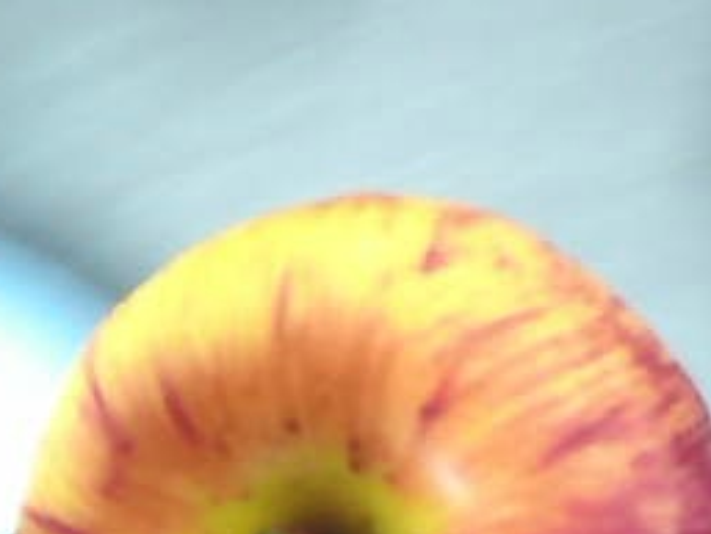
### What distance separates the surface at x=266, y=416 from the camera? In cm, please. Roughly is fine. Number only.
11

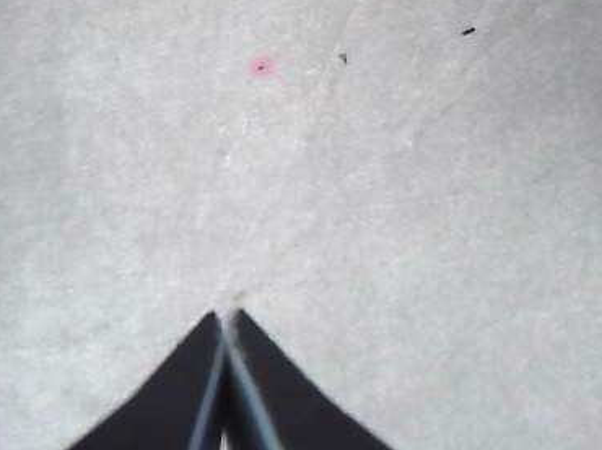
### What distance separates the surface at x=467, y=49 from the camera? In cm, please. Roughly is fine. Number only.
31

